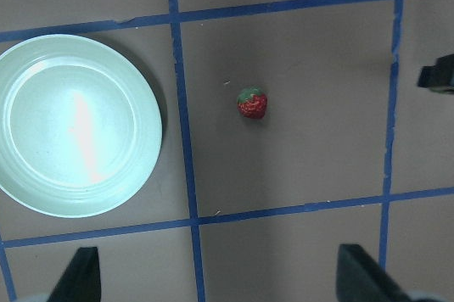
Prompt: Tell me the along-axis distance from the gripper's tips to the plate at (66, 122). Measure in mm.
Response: 283 millimeters

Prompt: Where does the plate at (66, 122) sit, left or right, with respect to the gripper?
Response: Left

